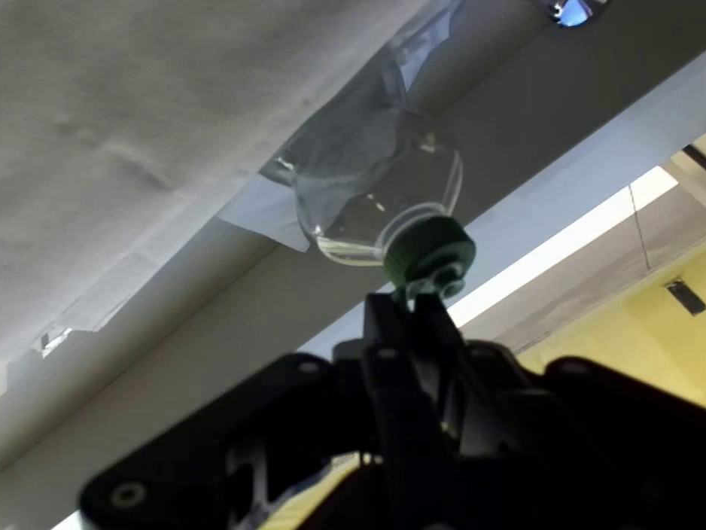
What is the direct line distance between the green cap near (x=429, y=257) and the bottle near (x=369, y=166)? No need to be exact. Looks like 5 cm.
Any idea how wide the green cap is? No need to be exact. Probably around 3 cm.
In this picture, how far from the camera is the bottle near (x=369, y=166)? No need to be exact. Depth: 20 cm.
